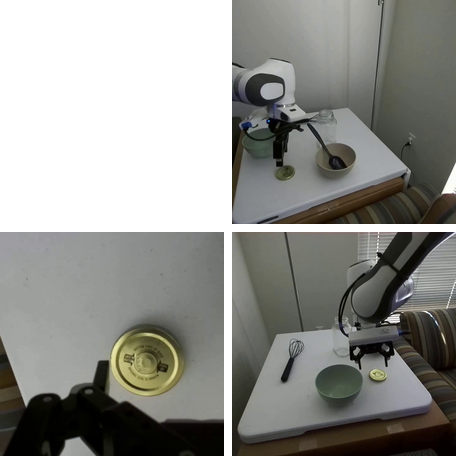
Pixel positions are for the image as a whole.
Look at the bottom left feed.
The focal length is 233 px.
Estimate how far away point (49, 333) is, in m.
0.220
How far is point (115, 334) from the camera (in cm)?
21.1
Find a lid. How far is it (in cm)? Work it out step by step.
Location: (147, 384)
Opposite edges: (121, 335), (173, 386)
Apparent span = √((173 − 121)² + (386 − 335)²) = 73 px
Physical span ≈ 6.4 cm
Depth = focal length × physical span ÷ apparent span = 233 × 6.4 ÷ 73 = 20.4 cm
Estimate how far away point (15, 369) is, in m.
0.238
